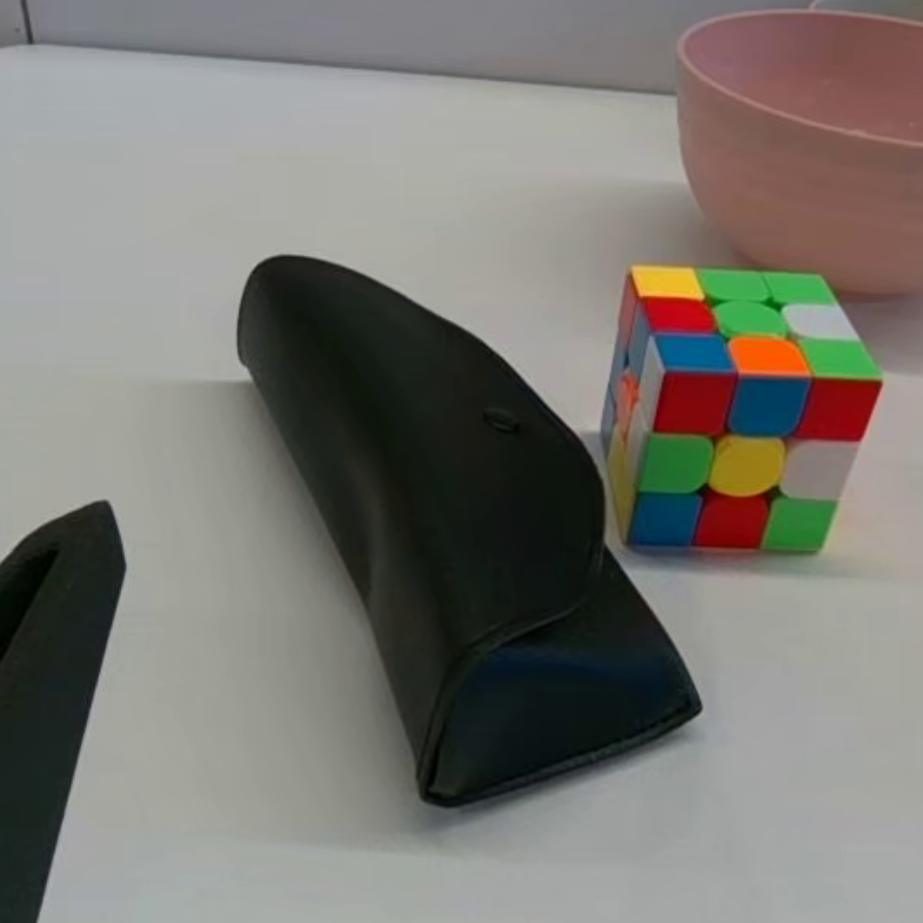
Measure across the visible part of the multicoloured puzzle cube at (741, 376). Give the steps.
Real size ≈ 7.3 cm
Edges: (734, 548), (746, 271)
Apparent size = √((746 - 734)² + (548 - 271)²) = 277 px
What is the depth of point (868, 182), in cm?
34.7
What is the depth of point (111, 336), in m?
0.364
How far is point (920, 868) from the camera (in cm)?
22.7
